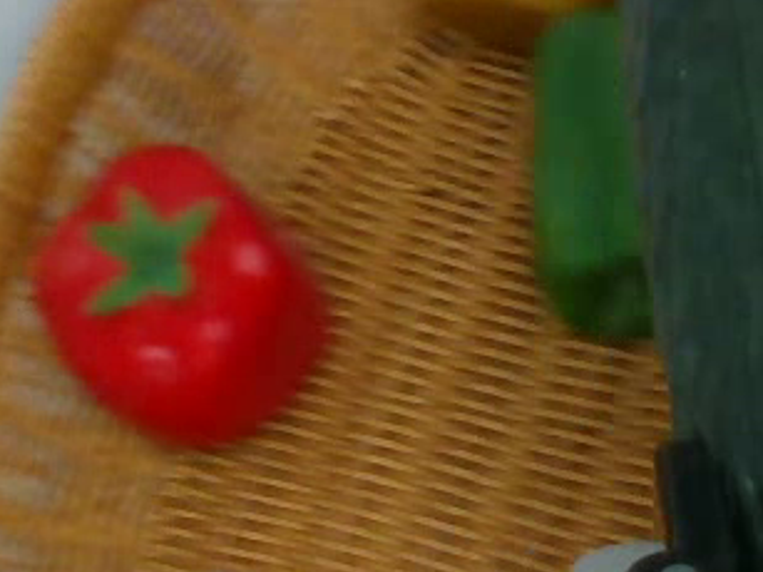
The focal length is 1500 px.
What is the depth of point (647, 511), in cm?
39.1
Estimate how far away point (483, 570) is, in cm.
39.9
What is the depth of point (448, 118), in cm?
44.4
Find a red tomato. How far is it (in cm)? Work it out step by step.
Location: (180, 304)
Edges: (81, 205), (283, 407)
Span in the image = √((283 - 81)² + (407 - 205)²) = 286 px
Actual span ≈ 7.5 cm
Distance from the camera = focal length × actual span / span in the image = 1500 × 7.5 / 286 = 39.3 cm
